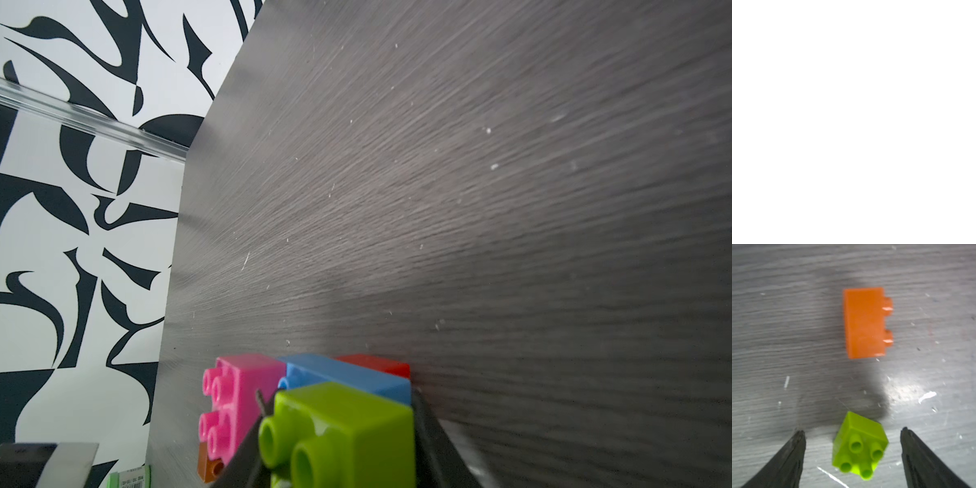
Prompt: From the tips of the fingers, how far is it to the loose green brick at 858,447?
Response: 1.7 cm

